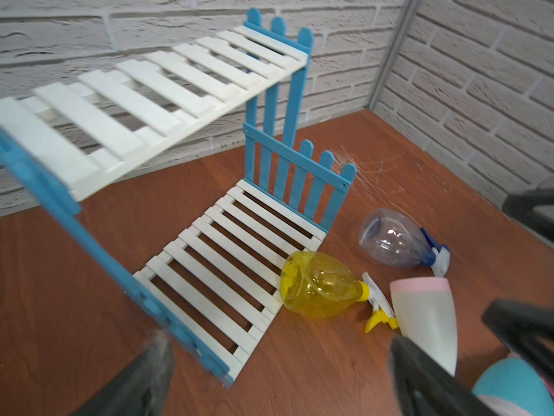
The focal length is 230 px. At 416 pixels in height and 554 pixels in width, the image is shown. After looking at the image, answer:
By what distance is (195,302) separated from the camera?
35.4 cm

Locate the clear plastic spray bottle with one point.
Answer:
[392,239]

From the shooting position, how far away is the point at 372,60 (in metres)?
0.704

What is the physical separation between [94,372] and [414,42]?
3.220 ft

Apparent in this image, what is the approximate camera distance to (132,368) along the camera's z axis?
2.87 inches

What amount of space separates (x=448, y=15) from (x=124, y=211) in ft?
2.870

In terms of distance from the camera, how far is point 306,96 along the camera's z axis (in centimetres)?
66.0

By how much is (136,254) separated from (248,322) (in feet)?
0.729

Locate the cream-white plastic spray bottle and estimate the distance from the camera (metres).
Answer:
(425,316), 0.337 metres

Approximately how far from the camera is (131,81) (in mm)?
206

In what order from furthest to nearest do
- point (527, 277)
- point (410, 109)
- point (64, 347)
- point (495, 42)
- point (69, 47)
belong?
point (410, 109) → point (495, 42) → point (527, 277) → point (69, 47) → point (64, 347)

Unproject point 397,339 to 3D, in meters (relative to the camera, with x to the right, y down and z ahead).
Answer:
(0.046, 0.047, 0.087)

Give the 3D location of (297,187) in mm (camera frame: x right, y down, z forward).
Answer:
(39, -35, 450)

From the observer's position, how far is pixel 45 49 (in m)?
0.349

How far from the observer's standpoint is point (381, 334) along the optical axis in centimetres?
37.7

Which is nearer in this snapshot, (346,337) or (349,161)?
(346,337)

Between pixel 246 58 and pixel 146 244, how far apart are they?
0.333 m

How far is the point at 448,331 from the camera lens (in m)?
0.328

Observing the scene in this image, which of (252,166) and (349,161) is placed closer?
(252,166)
